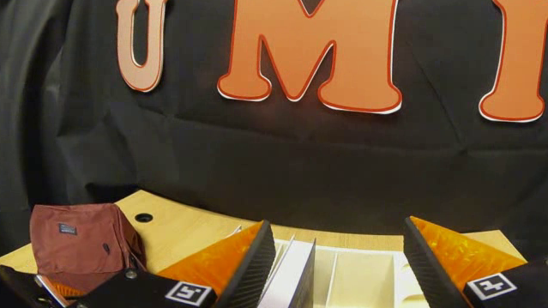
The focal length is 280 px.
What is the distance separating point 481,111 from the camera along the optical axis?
1.179ft

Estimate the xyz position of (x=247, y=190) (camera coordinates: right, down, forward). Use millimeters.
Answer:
(-66, 99, 656)

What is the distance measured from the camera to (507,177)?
406 millimetres

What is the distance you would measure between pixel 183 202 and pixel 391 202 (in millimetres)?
578

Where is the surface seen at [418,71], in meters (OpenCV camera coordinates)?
(0.229, -0.145, 0.375)

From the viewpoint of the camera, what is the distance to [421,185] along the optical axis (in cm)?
48.9

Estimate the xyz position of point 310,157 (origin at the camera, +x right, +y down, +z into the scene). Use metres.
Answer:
(0.070, 0.008, 0.538)

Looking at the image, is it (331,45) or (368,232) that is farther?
(368,232)

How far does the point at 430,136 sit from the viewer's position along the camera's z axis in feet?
1.383

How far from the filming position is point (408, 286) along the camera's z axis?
0.271 meters

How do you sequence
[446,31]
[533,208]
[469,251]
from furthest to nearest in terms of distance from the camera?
[533,208] → [446,31] → [469,251]

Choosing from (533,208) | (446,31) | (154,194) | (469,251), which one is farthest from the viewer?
(154,194)

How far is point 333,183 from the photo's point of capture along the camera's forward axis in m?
0.557

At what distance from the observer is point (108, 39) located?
2.143 ft

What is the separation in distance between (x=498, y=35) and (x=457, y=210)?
1.398 feet

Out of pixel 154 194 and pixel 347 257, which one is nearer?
pixel 347 257

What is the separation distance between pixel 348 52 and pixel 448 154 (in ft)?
0.914

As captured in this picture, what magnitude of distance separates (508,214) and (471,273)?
0.617 metres

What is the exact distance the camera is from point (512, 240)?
48.6cm

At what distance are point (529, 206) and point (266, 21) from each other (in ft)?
2.439

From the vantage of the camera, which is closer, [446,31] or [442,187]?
[446,31]

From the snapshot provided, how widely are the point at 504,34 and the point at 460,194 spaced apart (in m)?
0.370

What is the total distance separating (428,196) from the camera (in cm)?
50.0
